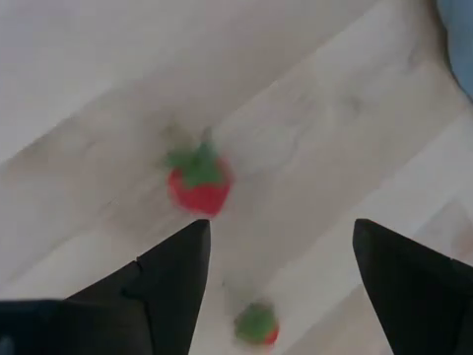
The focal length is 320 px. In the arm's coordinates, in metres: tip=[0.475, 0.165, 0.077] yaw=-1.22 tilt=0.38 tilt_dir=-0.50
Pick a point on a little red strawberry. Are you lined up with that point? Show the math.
Little red strawberry: at (199, 184)
Going straight down, the gripper lands at: (235, 200)
Gap right in the picture ≈ -0.023 m
Gap up in the picture ≈ 0.013 m
Picture right, in the arm's axes = (cos(yaw), sin(yaw)) = (cos(-1.22), sin(-1.22)) = (0.344, -0.939)
Picture up, in the arm's axes = (-sin(yaw), cos(yaw)) = (0.939, 0.344)
Move = gap right × picture right + gap up × picture up = -0.023 × (0.344, -0.939) + 0.013 × (0.939, 0.344) = (0.004, 0.026) m
New position = tip + move = (0.475, 0.165) + (0.004, 0.026) = (0.479, 0.191) m
Length of the move = √(0.004² + 0.026²) = 0.026 m
Lined up (within 0.02 m)? 0.026 ≥ 0.02, so no
